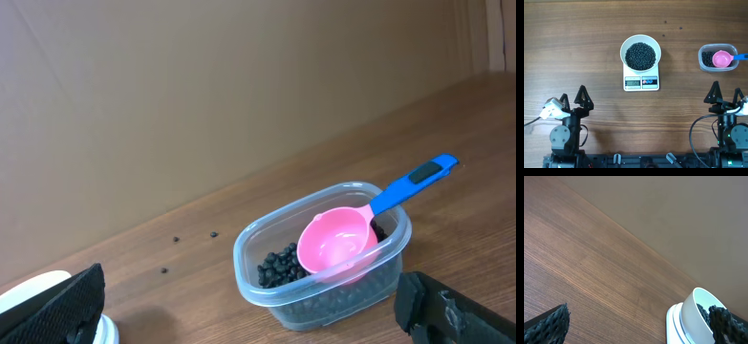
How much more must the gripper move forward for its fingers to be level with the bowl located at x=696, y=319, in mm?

140

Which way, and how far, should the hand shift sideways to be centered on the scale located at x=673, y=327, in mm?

66 to the right

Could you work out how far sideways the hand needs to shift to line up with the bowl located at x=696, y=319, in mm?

103 to the right

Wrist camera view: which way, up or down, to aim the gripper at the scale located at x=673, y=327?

down

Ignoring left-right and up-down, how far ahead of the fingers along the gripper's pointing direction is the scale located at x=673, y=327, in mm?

162

